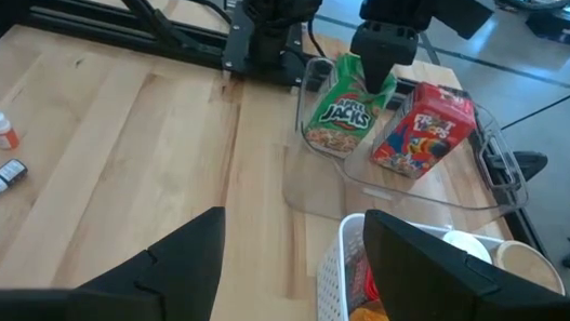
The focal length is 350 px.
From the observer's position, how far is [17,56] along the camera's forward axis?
0.441 metres

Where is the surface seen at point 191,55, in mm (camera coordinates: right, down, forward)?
(-140, -157, 518)

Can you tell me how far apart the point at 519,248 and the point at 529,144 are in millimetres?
2405

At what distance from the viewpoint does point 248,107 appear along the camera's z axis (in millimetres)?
499

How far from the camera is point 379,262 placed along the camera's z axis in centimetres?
9.5

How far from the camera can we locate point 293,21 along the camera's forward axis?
1.575 ft

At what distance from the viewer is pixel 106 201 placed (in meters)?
0.350

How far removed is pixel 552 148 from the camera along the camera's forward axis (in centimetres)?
232.3

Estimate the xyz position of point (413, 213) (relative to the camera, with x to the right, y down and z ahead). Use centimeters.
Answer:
(16.5, 6.8, 45.8)

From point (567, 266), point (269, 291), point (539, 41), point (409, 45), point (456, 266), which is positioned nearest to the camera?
point (456, 266)

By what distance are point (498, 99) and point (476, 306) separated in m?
2.949

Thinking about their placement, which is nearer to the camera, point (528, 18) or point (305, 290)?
point (305, 290)

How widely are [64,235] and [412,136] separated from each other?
1.291 feet

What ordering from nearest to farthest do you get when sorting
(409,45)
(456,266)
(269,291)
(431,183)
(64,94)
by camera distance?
(456,266), (409,45), (269,291), (64,94), (431,183)

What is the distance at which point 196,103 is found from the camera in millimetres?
477

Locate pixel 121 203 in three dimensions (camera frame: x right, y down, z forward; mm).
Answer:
(-169, 45, 353)

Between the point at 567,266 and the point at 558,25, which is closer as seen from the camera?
the point at 567,266

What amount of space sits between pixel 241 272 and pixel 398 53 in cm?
25.2

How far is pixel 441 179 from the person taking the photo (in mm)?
516

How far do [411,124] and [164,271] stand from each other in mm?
404

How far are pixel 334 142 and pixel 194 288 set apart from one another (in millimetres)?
397

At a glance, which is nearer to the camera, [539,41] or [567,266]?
[567,266]

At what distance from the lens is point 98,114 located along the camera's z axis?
0.418m
